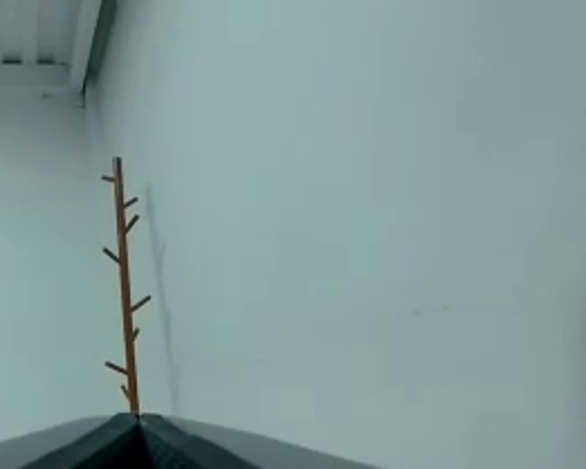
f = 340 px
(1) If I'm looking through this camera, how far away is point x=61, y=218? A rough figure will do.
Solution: 1.64 metres
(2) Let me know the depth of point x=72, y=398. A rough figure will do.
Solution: 1.41 metres
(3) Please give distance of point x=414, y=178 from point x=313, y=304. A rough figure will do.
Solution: 0.30 metres
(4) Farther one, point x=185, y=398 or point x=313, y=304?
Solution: Point x=185, y=398
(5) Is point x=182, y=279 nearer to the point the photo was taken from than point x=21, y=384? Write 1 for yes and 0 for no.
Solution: 1
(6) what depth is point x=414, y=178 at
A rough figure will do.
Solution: 0.53 metres
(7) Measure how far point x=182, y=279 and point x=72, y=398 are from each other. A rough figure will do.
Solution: 1.09 metres
